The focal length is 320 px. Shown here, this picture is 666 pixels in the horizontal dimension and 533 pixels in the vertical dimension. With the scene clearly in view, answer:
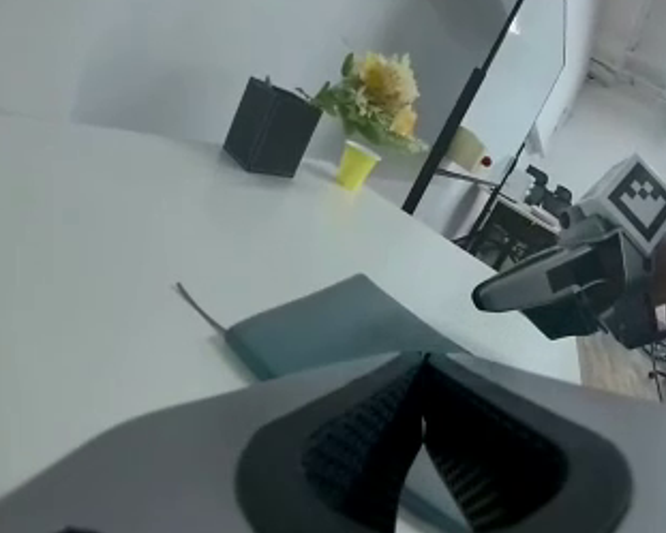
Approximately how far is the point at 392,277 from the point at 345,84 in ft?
0.903

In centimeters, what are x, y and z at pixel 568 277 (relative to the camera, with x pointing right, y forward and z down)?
(18.0, 21.0, 1.6)

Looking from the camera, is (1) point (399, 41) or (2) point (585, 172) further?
(2) point (585, 172)

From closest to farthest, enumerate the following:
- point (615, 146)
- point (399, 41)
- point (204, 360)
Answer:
1. point (204, 360)
2. point (399, 41)
3. point (615, 146)

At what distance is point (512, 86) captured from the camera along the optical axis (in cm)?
93.0

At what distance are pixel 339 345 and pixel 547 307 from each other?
0.185m

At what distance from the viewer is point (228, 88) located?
0.621 metres

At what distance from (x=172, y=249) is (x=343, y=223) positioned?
242 mm

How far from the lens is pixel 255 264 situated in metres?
0.295

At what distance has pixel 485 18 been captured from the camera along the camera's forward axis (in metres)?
0.968

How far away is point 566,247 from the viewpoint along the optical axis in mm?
233

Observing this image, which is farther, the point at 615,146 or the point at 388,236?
the point at 615,146

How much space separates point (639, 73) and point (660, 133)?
0.912m

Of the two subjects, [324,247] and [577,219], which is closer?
[577,219]

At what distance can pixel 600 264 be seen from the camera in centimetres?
20.0

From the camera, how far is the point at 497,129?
3.566ft

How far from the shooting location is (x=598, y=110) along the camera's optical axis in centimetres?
312.4

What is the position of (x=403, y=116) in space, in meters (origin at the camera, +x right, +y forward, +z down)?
(0.090, 0.399, -0.203)

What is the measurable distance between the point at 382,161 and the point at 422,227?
2.305 feet

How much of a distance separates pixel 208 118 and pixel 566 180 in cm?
458.9

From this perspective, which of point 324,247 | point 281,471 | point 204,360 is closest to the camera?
point 281,471

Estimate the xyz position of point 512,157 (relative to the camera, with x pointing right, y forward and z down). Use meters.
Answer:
(1.039, 1.606, -0.624)

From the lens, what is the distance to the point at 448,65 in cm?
107.8
